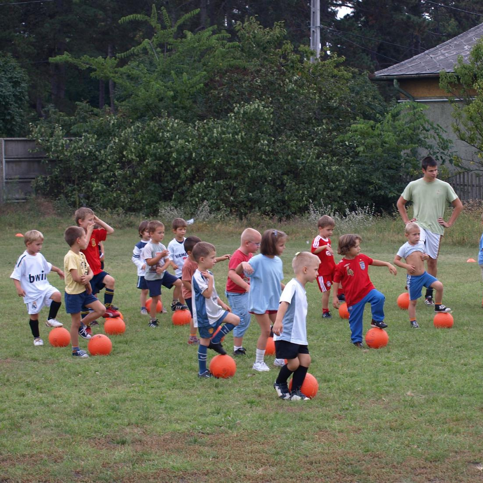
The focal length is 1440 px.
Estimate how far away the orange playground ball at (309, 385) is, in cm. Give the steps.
Endpoints: (314, 376), (306, 396)
Actual size ≈ 19.0 cm
Size in pixels = √((314 − 306)² + (396 − 376)²) = 22 px
Distance from the camera = focal length × actual size / size in pixels = 1440 × 19.0 / 22 = 1243.6 cm
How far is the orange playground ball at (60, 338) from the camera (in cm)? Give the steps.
Endpoints: (48, 337), (70, 337)
Actual size ≈ 26.9 cm
Size in pixels = 70 − 48 = 22 px
Distance from the camera = focal length × actual size / size in pixels = 1440 × 26.9 / 22 = 1760.7 cm
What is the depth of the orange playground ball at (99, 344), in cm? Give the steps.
Endpoints: (87, 344), (112, 344)
Actual size ≈ 28.0 cm
Size in pixels = 112 − 87 = 25 px
Distance from the camera = focal length × actual size / size in pixels = 1440 × 28.0 / 25 = 1612.8 cm
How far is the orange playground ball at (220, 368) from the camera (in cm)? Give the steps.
Endpoints: (208, 366), (236, 366)
Actual size ≈ 27.2 cm
Size in pixels = 236 − 208 = 28 px
Distance from the camera = focal length × actual size / size in pixels = 1440 × 27.2 / 28 = 1398.9 cm
